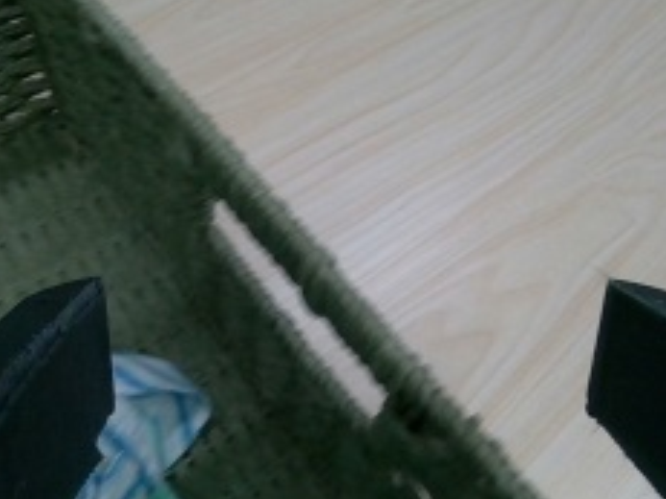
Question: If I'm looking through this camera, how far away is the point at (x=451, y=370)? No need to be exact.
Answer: ~11 inches

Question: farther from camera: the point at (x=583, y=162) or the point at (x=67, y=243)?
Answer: the point at (x=583, y=162)

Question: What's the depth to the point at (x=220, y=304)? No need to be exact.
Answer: ~9 inches

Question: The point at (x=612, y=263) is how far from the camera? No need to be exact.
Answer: ~12 inches

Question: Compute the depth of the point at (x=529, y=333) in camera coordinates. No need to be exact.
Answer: ~11 inches

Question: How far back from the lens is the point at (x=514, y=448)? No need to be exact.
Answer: ~10 inches

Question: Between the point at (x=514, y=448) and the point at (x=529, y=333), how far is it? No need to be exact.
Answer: ~2 inches

